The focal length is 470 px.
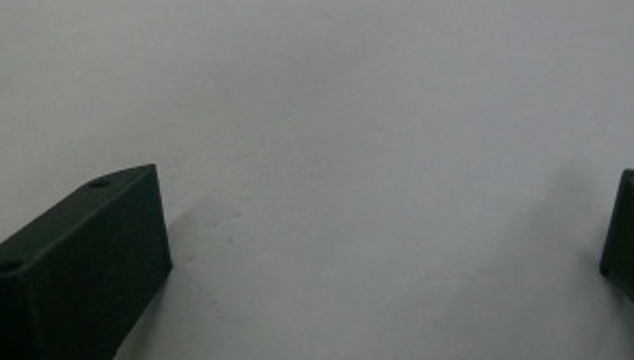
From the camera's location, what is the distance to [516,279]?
9.3cm

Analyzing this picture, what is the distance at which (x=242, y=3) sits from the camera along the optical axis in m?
0.131

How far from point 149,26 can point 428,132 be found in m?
0.078

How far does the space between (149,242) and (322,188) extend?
38 millimetres

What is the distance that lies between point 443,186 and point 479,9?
5.7cm

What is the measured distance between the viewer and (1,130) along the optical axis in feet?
0.374

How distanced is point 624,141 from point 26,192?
0.137 m

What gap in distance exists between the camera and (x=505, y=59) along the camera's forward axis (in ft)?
0.391

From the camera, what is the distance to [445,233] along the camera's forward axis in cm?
9.8

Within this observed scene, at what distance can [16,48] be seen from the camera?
0.411 feet

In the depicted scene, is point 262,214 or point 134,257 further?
point 262,214

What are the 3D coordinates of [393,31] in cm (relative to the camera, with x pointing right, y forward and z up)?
(2.1, 12.5, 4.0)

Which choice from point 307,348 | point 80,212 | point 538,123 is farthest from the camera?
point 538,123

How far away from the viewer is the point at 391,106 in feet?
0.373

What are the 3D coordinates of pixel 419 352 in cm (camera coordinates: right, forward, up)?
(2.0, 8.7, -3.3)

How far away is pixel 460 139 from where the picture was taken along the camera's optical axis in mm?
109

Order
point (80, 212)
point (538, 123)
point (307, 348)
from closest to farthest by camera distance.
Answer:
point (80, 212), point (307, 348), point (538, 123)

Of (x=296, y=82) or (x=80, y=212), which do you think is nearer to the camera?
(x=80, y=212)

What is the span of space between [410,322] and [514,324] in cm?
2.1

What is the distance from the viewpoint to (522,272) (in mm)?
93

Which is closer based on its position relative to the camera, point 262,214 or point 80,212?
point 80,212

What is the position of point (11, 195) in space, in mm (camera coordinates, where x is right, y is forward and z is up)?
(-66, 106, -3)
